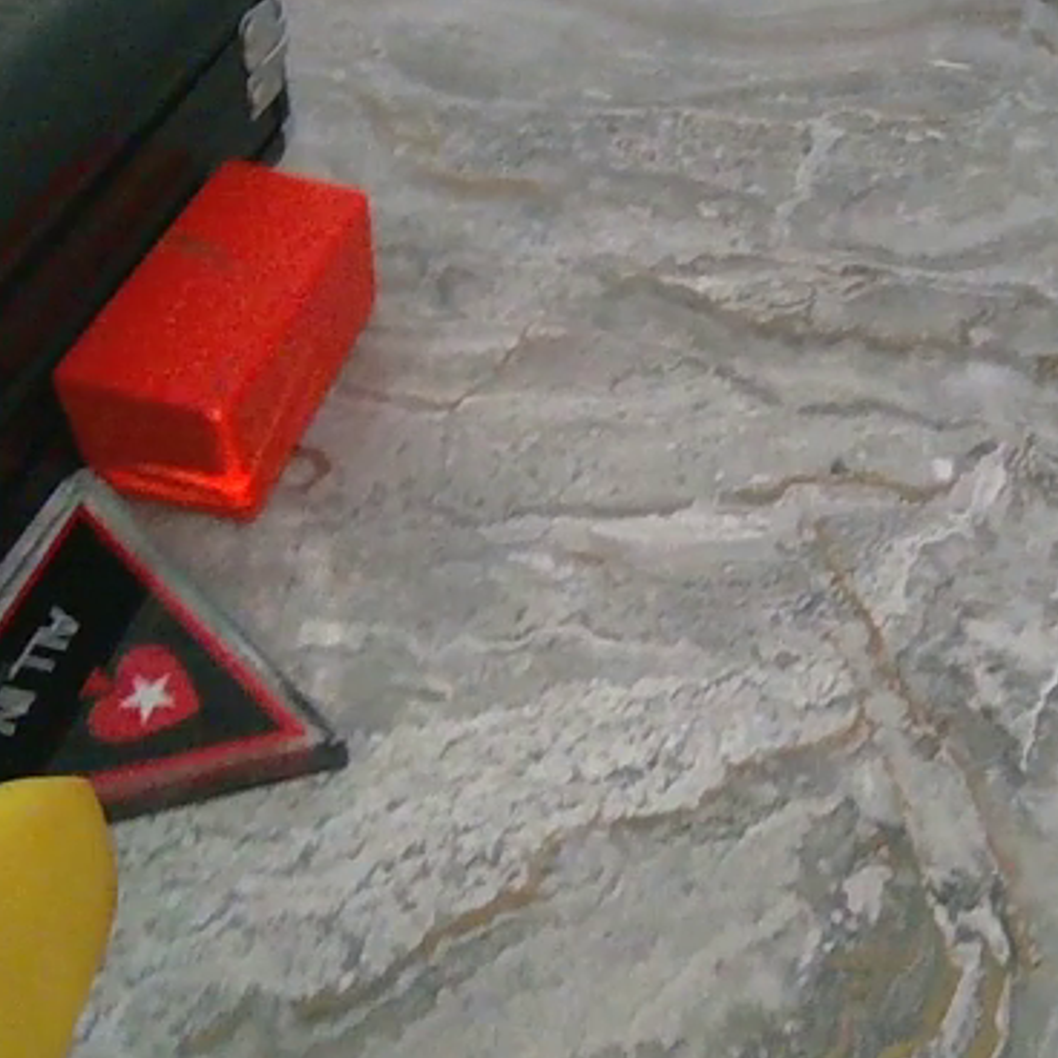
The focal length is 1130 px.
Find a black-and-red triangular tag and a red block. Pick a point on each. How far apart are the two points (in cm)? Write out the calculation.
Black-and-red triangular tag: pixel (87, 674), depth ≈ 16.6 cm
Red block: pixel (217, 332), depth ≈ 18.3 cm
Difference in the image plane ≈ 5.4 cm
Depth difference = 18.3 − 16.6 = 1.7 cm
Total distance = √(difference in the image plane² + depth difference²) = √(5.4² + 1.7²) = 5.7 cm
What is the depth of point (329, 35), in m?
0.299
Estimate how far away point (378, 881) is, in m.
0.156
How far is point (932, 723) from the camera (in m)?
0.183
